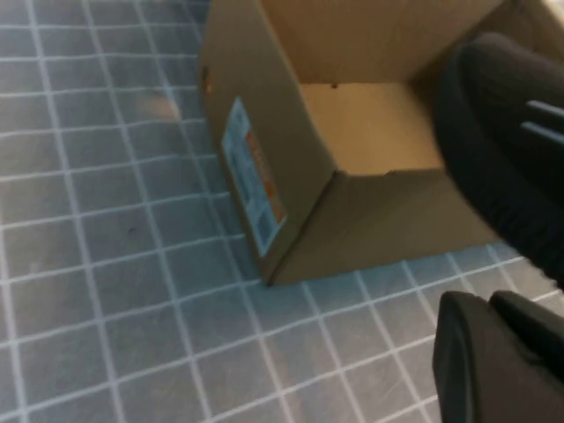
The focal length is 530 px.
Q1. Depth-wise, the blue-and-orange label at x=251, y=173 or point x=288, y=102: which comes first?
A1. point x=288, y=102

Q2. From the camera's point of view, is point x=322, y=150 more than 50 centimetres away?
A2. nope

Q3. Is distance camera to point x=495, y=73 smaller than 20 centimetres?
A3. nope

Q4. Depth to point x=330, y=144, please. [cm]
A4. approx. 49.2 centimetres

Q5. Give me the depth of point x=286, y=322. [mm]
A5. approx. 378 millimetres

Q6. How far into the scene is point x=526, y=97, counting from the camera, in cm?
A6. approx. 23.3 centimetres

